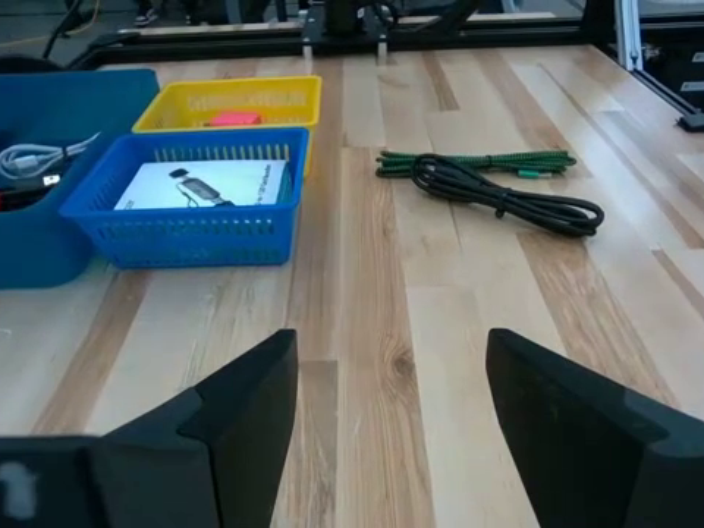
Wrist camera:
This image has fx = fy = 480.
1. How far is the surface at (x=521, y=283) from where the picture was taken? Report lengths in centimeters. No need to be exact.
32
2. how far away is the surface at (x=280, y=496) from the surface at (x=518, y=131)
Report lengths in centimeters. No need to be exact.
42
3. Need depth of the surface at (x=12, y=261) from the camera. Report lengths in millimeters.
313
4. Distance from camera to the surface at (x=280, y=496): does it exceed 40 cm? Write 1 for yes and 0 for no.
0
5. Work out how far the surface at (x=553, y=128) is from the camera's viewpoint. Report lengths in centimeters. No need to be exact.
49
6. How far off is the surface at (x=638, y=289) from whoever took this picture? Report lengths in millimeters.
312
